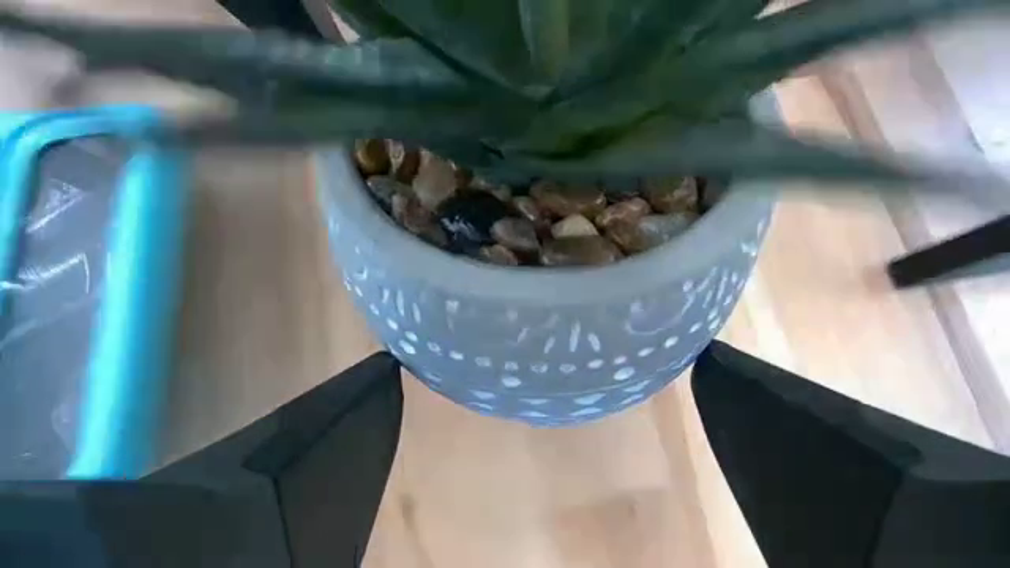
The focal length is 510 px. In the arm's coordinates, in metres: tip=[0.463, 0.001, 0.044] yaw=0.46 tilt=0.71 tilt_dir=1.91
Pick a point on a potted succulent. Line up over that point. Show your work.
Potted succulent: pixel (543, 300)
Going straight down, the gripper lands at: (554, 372)
Gap right in the picture ≈ -0.010 m
Gap up in the picture ≈ 0.000 m
Picture right, in the arm's axes = (cos(yaw), sin(yaw)) = (cos(0.46), sin(0.46)) = (0.896, 0.444)
Picture up, in the arm's axes = (-sin(yaw), cos(yaw)) = (-0.444, 0.896)
Move = gap right * picture right + gap up * picture up = -0.010 * (0.896, 0.444) + 0.000 * (-0.444, 0.896) = (-0.009, -0.004) m
Goal = tip + move = (0.463, 0.001) + (-0.009, -0.004) = (0.454, -0.003) m
Distance to move = sqrt((-0.009)^2 + (-0.004)^2) = 0.010 m
Already lined up (within 0.02 m)? 0.010 < 0.02, so yes
